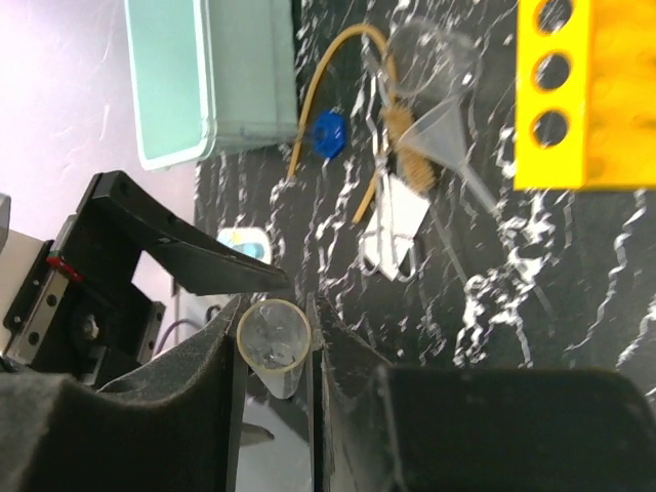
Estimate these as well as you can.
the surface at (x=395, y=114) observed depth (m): 0.438
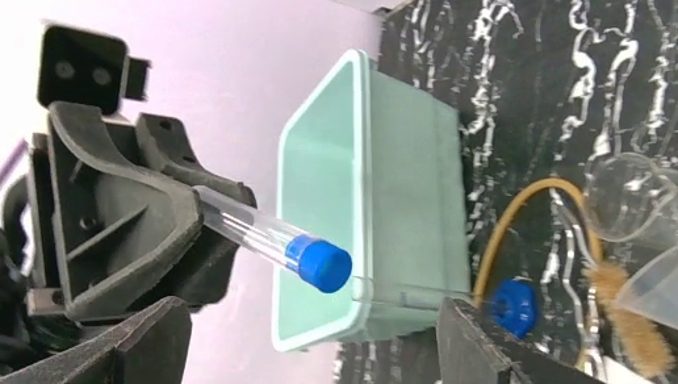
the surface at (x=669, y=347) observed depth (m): 0.370
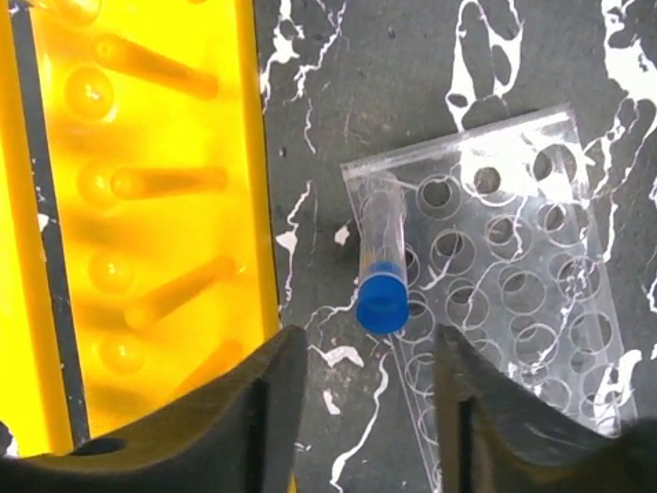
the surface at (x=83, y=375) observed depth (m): 0.238
